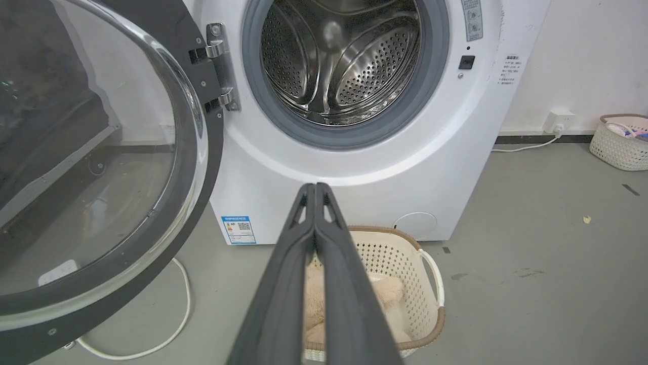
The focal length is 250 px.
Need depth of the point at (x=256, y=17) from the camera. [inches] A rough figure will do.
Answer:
It's roughly 14 inches from the lens.
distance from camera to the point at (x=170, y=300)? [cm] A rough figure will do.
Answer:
Around 58 centimeters.
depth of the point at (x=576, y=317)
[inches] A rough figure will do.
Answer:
Looks like 20 inches.
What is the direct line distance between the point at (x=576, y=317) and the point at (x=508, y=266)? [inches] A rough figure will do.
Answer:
About 6 inches, straight-line.
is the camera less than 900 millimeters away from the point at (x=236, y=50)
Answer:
yep
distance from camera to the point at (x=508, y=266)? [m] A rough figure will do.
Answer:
Approximately 0.63 meters.
